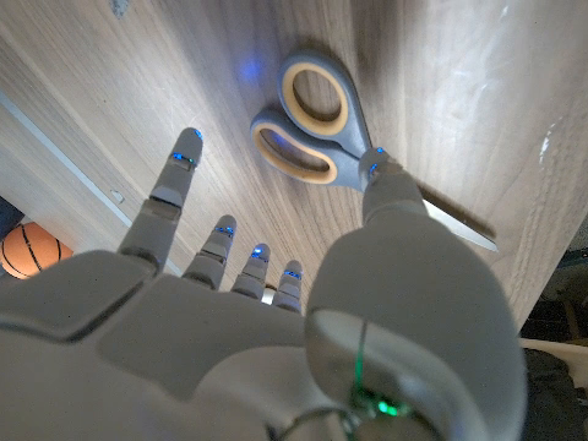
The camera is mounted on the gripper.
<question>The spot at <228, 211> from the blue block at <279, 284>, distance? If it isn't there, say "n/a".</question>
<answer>n/a</answer>
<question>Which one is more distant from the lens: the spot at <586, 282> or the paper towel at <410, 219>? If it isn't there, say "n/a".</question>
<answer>n/a</answer>
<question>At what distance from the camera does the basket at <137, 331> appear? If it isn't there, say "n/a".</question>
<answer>n/a</answer>
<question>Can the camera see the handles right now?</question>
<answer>Yes</answer>
